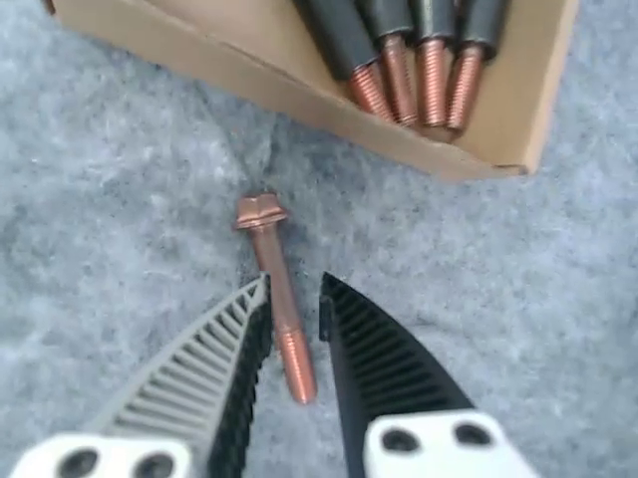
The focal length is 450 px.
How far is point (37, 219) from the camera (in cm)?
12.4
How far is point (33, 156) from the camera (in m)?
0.122
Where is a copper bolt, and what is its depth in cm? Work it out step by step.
Pixel: (271, 259)
Edges: (257, 195), (293, 397)
Size in pixels = sqrt((293 - 257)^2 + (397 - 195)^2) = 205 px
Actual size ≈ 6.6 cm
Distance from the camera = focal length * actual size / size in pixels = 450 * 6.6 / 205 = 14.5 cm
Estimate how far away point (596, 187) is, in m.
0.174
